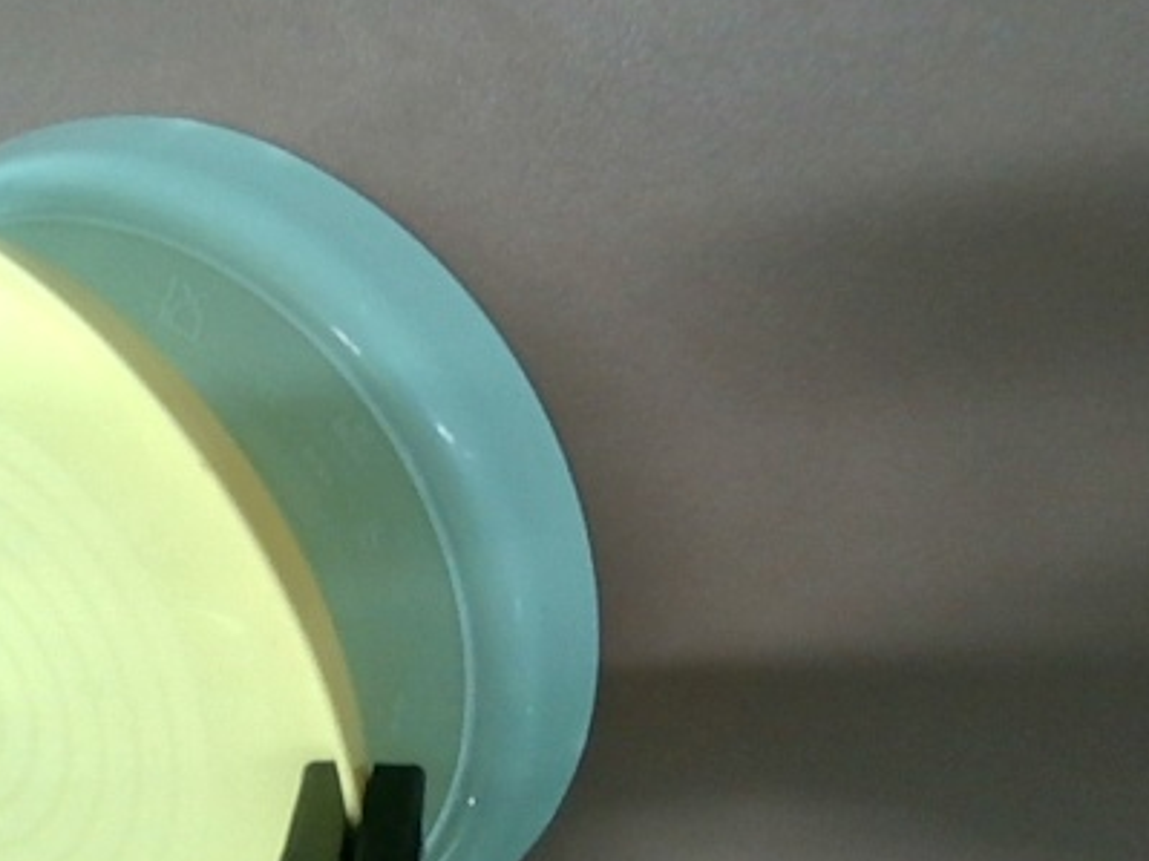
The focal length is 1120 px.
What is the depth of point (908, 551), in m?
0.17
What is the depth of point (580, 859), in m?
0.21
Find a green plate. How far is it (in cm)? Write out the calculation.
Pixel: (439, 516)
Edge pixels: (106, 120), (581, 757)
Span in pixels = √((581 − 106)² + (757 − 120)²) = 795 px
True span ≈ 14.5 cm
Depth = focal length × true span ÷ span in pixels = 1120 × 14.5 ÷ 795 = 20.4 cm
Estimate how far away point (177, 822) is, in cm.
18.4
